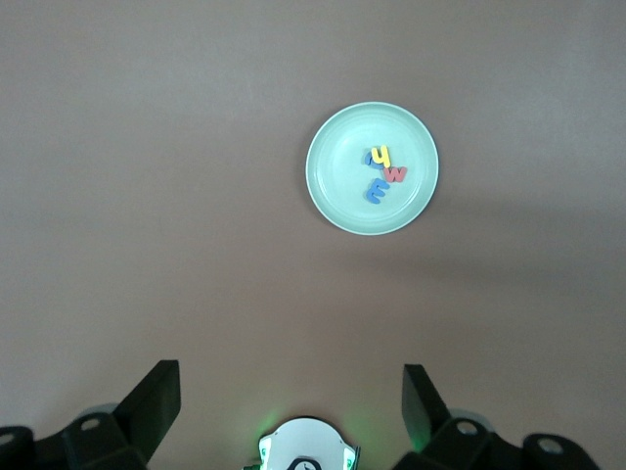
[request] The green plate at (339, 195) vs the spot at (121, 414): is the first one nearer the camera? (Y/N)
[reply] N
[request] Compared with the spot at (190, 191), is the spot at (246, 449) closer to the camera? (Y/N)
[reply] N
[request] Distance of the spot at (43, 65) from camera < 100 cm? (Y/N)
[reply] Y
[request] Could you check which is nearer to the camera, the spot at (590, 142) or the spot at (106, 290)?
[reply] The spot at (590, 142)
[request] Distance of the spot at (121, 414) relative to the spot at (106, 290)?
[reply] 64.6 cm
[request] Could you tell me how far apart the green plate at (339, 195) and the spot at (43, 65) really are?
[reply] 50.0 cm
[request] Camera distance of the spot at (389, 379)?
[reply] 69.4 cm
